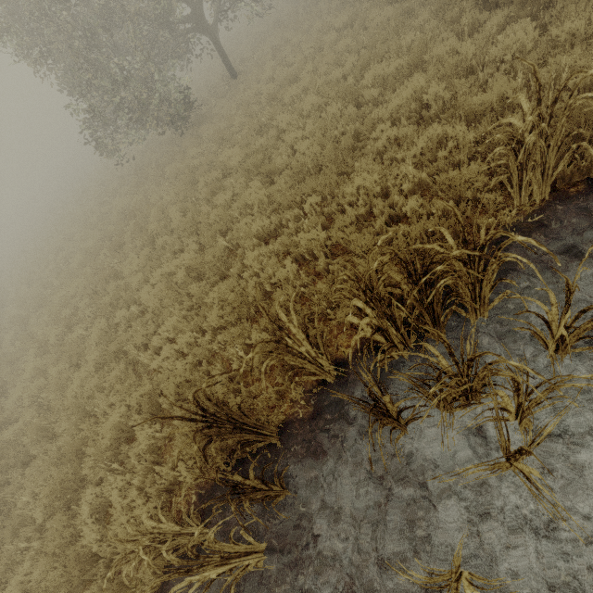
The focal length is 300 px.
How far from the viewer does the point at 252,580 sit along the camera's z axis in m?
3.49

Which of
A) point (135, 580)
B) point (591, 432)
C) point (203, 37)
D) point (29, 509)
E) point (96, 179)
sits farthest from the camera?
point (203, 37)

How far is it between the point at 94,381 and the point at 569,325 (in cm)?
847

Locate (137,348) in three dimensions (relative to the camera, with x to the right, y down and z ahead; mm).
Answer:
(-3793, 1250, 7078)

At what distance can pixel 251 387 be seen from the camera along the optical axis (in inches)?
187

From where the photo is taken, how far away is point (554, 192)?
4012 millimetres

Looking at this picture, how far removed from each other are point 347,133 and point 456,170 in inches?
126

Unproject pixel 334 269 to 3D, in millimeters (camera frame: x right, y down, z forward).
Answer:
(651, -474, 5145)

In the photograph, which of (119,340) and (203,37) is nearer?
(119,340)

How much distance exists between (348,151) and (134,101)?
520 inches

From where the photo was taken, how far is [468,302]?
3.23 m

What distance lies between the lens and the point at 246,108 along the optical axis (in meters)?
12.6

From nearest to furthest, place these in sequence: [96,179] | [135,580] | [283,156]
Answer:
[135,580] < [283,156] < [96,179]

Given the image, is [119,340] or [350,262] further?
[119,340]

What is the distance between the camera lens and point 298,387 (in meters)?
4.50

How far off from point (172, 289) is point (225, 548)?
5.76 meters

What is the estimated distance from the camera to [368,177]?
17.2ft

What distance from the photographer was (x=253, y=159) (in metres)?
8.58

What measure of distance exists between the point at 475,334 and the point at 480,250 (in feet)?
4.79

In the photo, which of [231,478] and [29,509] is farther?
[29,509]

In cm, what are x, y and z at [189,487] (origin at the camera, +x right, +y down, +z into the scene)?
(-165, 295, 457)

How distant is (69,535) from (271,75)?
16.4 metres

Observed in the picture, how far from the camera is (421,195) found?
5250 mm
